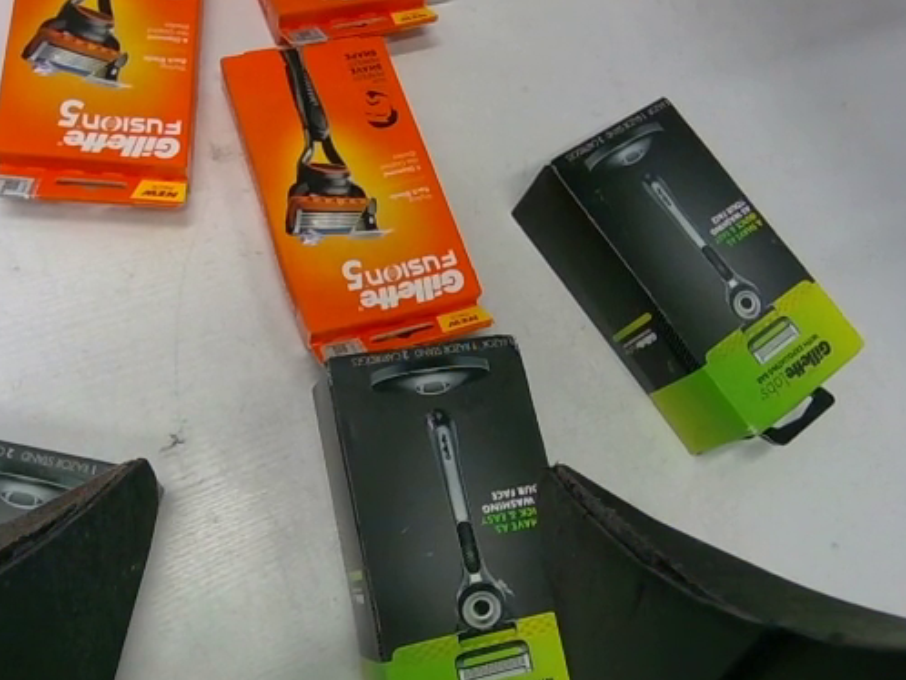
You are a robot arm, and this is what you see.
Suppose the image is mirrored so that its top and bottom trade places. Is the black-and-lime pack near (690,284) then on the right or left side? right
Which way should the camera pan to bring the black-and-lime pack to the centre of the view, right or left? right
